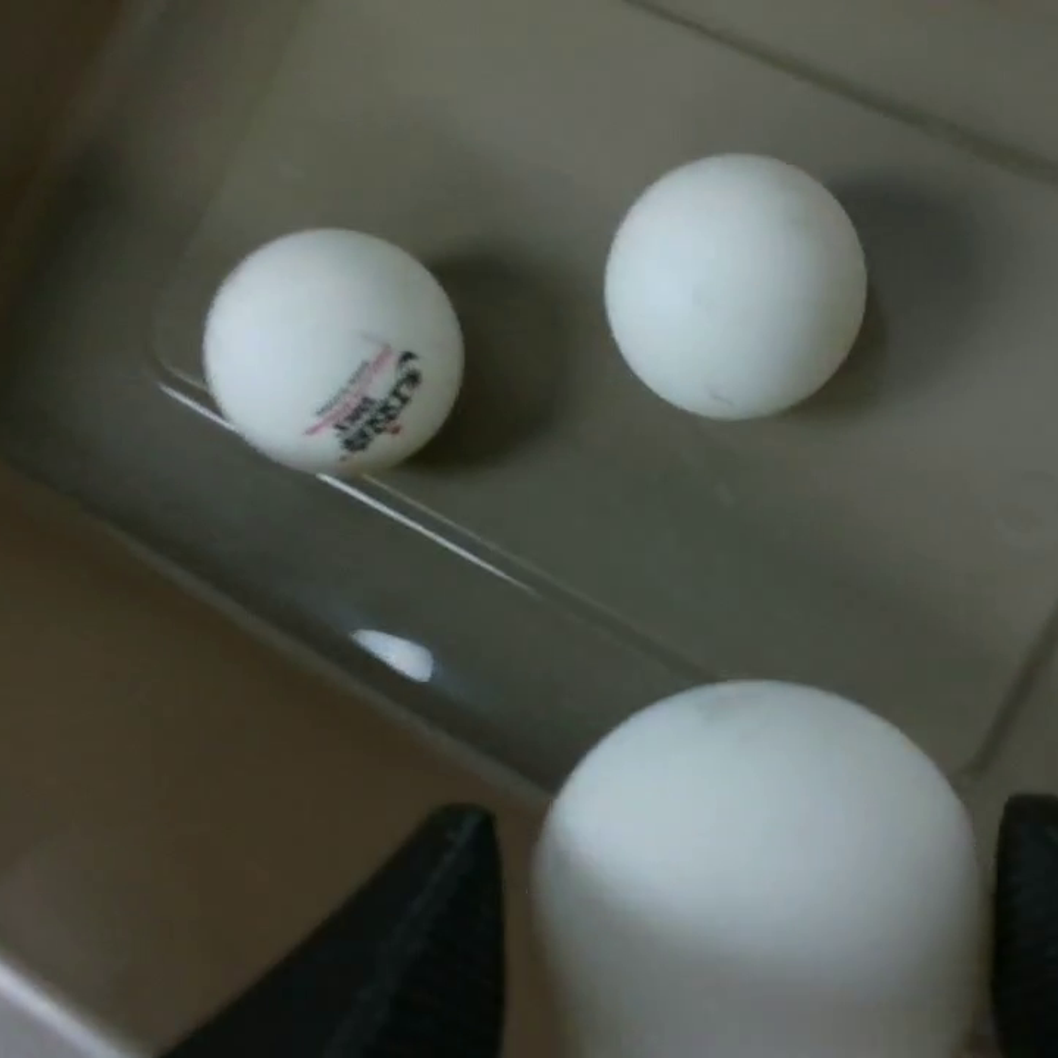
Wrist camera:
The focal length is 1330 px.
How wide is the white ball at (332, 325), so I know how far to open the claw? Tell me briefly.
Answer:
The width across the white ball at (332, 325) works out to 1.6in.
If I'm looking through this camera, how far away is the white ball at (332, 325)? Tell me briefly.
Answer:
The distance from the camera to the white ball at (332, 325) is 8.1in.
